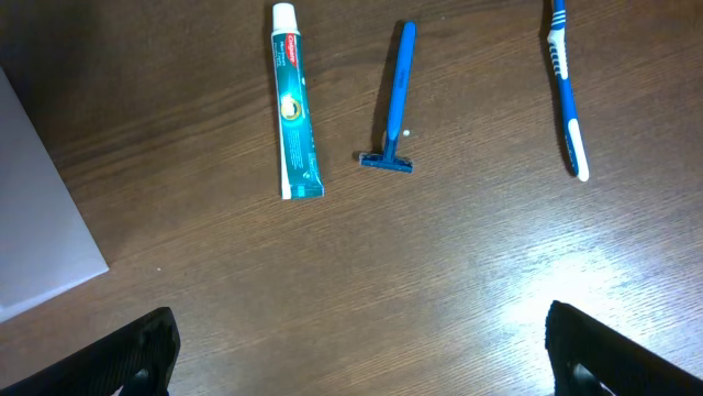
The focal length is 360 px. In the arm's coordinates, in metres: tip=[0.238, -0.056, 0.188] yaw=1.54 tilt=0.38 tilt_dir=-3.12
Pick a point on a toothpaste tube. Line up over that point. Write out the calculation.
Toothpaste tube: at (301, 180)
Spot straight below the gripper: (354, 228)
Gap right in the image ≈ -0.041 m
Gap up in the image ≈ 0.040 m
Image right, in the arm's axes = (cos(yaw), sin(yaw)) = (cos(1.54), sin(1.54)) = (0.031, 1.000)
Image up, in the arm's axes = (-sin(yaw), cos(yaw)) = (-1.000, 0.031)
Move = gap right · image right + gap up · image up = -0.041 · (0.031, 1.000) + 0.040 · (-1.000, 0.031) = (-0.041, -0.040) m
Target = tip + move = (0.238, -0.056) + (-0.041, -0.040) = (0.197, -0.096) m
Length of the move = √((-0.041)² + (-0.040)²) = 0.057 m
Lined up to begin with (within 0.02 m)? 0.057 ≥ 0.02, so no
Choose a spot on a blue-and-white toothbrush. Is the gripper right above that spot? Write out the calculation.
Blue-and-white toothbrush: at (557, 34)
Spot straight below the gripper: (354, 228)
Gap right in the image ≈ 0.154 m
Gap up in the image ≈ 0.152 m
Image right, in the arm's axes = (cos(yaw), sin(yaw)) = (cos(1.54), sin(1.54)) = (0.031, 1.000)
Image up, in the arm's axes = (-sin(yaw), cos(yaw)) = (-1.000, 0.031)
Move = gap right · image right + gap up · image up = 0.154 · (0.031, 1.000) + 0.152 · (-1.000, 0.031) = (-0.147, 0.159) m
Target = tip + move = (0.238, -0.056) + (-0.147, 0.159) = (0.091, 0.103) m
Length of the move = √((-0.147)² + 0.159²) = 0.217 m
Lined up (within 0.02 m)? 0.217 ≥ 0.02, so no
